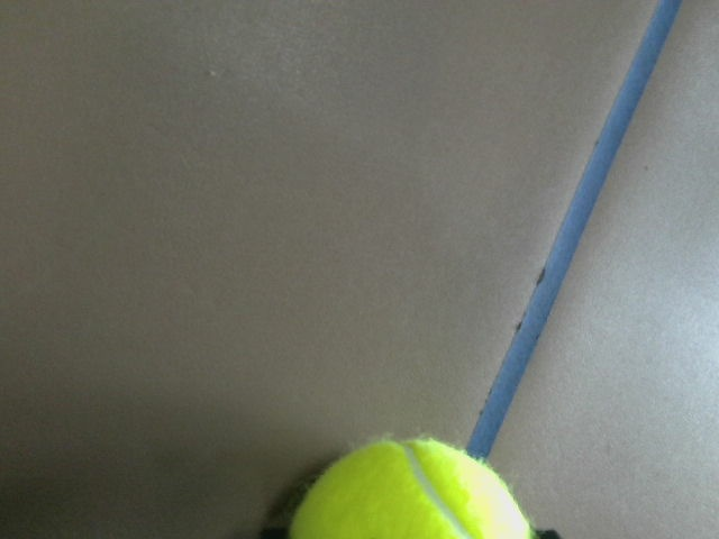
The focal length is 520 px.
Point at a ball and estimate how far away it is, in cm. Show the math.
Pixel: (416, 489)
Opposite edges: (310, 489), (507, 489)
Apparent span = 507 − 310 = 197 px
True span ≈ 5.5 cm
Depth = focal length × true span ÷ apparent span = 520 × 5.5 ÷ 197 = 14.5 cm
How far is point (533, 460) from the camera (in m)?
0.196
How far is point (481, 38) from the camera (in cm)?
17.8
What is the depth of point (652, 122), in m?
0.204
